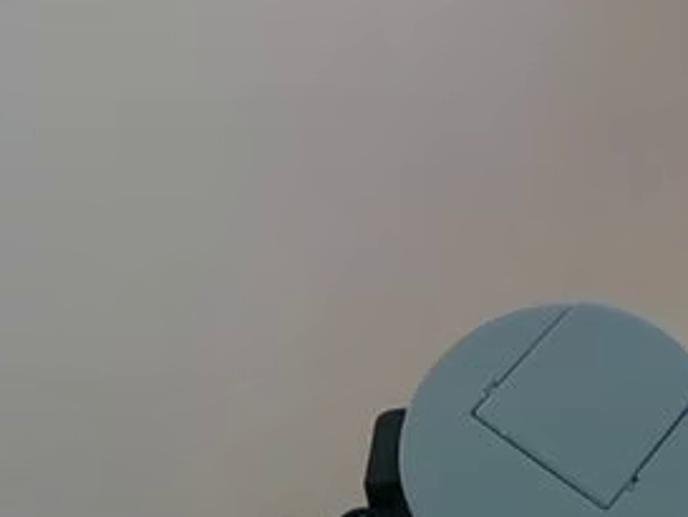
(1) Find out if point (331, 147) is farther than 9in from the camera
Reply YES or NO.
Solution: YES
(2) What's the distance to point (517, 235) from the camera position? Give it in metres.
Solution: Along the camera's viewing axis, point (517, 235) is 0.585m out.
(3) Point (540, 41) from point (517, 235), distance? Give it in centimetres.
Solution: Going straight from point (540, 41) to point (517, 235) covers 12.2cm.
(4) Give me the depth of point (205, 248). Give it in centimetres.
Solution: Measured from the camera, point (205, 248) is 48.9cm away.
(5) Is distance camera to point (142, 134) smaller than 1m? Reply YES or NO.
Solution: YES
